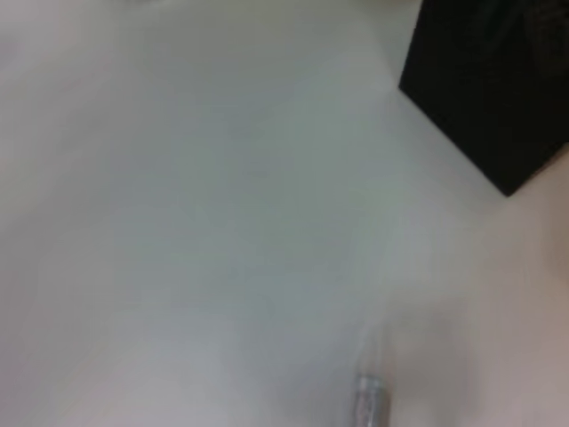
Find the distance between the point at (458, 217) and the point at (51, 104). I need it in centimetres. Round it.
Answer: About 19 cm.
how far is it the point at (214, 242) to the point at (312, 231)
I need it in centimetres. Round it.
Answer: About 4 cm.
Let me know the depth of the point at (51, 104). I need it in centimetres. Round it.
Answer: About 25 cm.
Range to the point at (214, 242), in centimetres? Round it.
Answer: About 23 cm.
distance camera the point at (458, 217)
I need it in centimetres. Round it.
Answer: About 23 cm.
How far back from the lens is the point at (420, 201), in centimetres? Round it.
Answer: About 23 cm.
